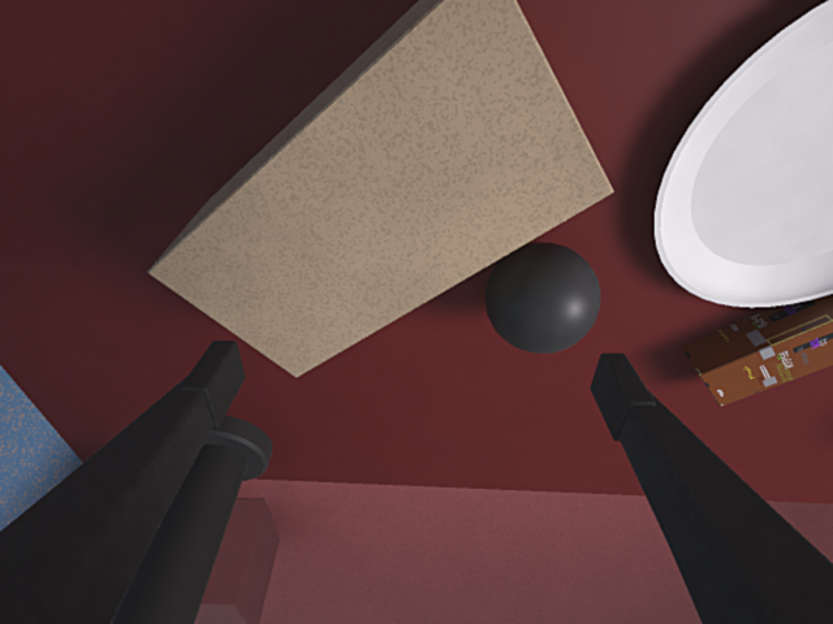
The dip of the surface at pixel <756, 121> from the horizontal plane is 0°.
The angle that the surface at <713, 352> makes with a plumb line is 0°.
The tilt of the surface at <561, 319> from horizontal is 20°.
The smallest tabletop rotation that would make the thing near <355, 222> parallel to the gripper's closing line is 39°.
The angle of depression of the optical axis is 50°.
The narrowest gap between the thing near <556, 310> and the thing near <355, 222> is 3.2 cm.
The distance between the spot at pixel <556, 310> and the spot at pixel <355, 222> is 11.5 cm.
